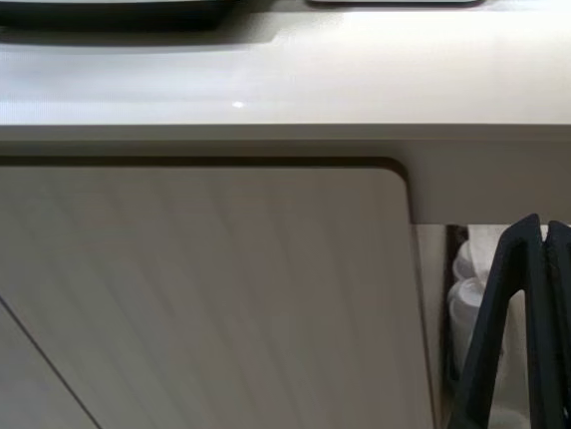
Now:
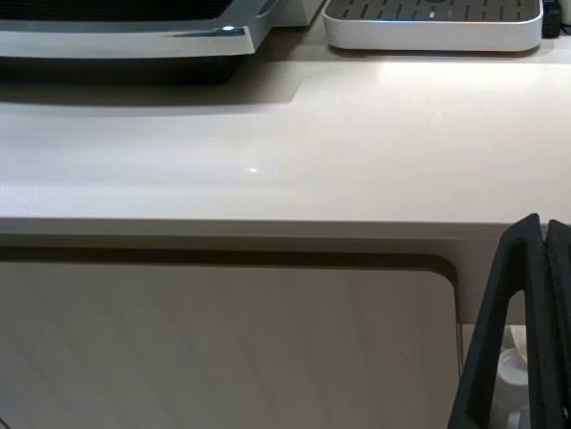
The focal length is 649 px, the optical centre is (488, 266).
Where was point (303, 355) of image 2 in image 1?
[282, 252]
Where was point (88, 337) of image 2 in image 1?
[99, 240]
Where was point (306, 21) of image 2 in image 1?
out of view
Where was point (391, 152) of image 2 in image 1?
[354, 76]
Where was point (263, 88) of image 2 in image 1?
[247, 32]
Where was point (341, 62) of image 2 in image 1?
[315, 12]
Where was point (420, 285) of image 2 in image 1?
[377, 183]
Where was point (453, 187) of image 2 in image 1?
[404, 100]
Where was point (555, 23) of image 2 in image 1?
out of view
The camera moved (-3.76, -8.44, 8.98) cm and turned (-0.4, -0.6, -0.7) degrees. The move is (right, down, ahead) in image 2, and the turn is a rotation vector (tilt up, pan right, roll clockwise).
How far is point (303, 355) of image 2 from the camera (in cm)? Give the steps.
Same point in image 1: (282, 252)
Lens distortion: small
Corrected for the turn = (282, 252) rotated by (0.4, 0.6, 0.7) degrees = (290, 245)
Shift in y = 245 - 355 = -110 px
Pixels from centre = 245 - 266 = -21 px
Depth = (focal length × move down - pixels from centre × move ahead) / shift = (649 × (-8.44) - (-21) × 8.98) / (-110) = (-5477.56 - (-188.58)) / (-110) = -5288.98 / (-110) = 48.1 cm
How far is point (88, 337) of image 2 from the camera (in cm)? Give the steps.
Same point in image 1: (99, 240)
Lens distortion: small
Corrected for the turn = (99, 240) rotated by (0.4, 0.6, 0.7) degrees = (108, 231)
Shift in y = 231 - 337 = -106 px
Pixels from centre = 231 - 266 = -35 px
Depth = (focal length × move down - pixels from centre × move ahead) / shift = (649 × (-8.44) - (-35) × 8.98) / (-106) = (-5477.56 - (-314.3)) / (-106) = -5163.26 / (-106) = 48.7 cm
